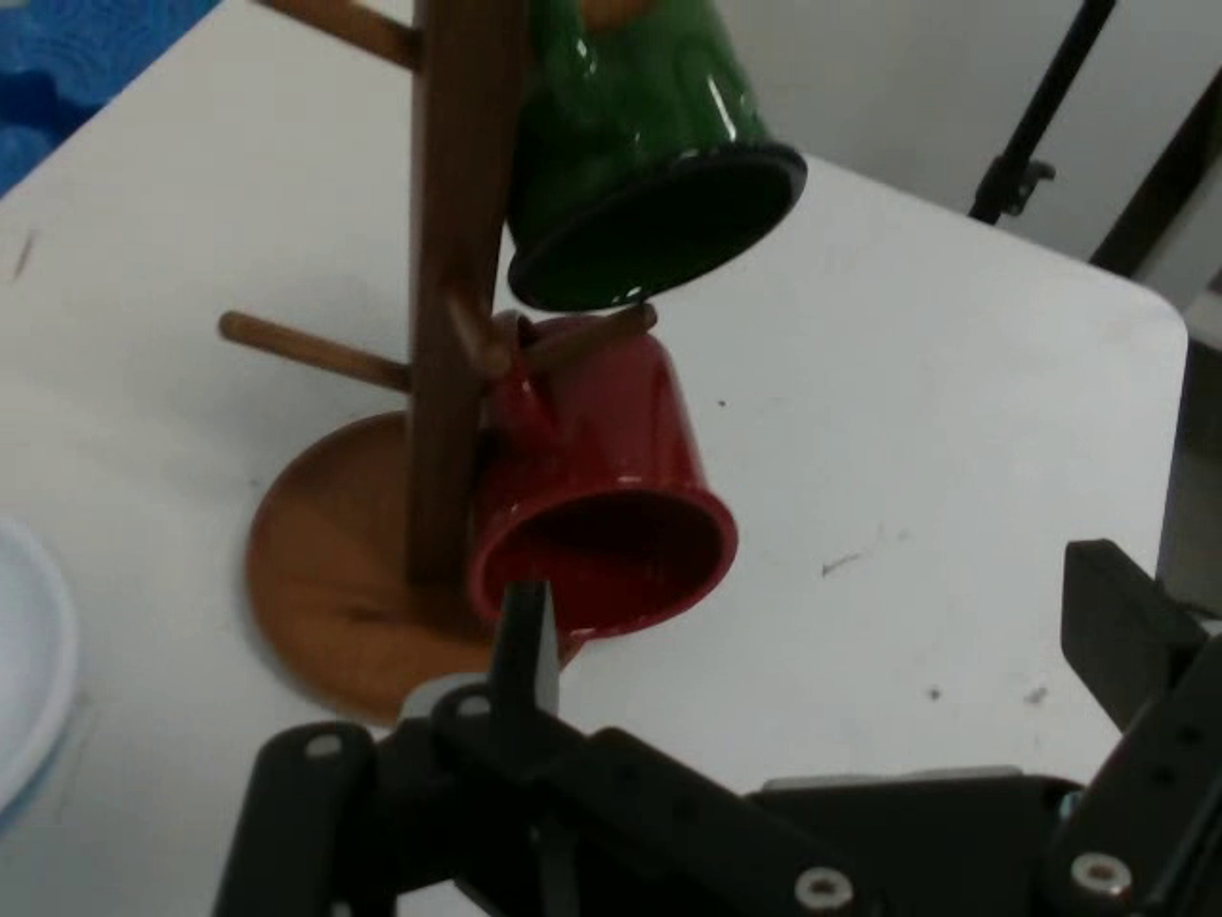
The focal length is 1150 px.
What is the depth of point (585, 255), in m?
0.35
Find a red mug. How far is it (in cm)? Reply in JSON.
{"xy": [617, 526], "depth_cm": 47.3}
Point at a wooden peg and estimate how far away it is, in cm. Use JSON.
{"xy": [379, 42], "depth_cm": 26.2}
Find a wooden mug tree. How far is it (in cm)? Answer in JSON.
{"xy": [358, 533], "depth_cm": 48.2}
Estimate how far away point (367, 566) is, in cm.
47.4
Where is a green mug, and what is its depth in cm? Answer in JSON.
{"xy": [652, 172], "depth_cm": 28.5}
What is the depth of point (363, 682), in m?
0.45
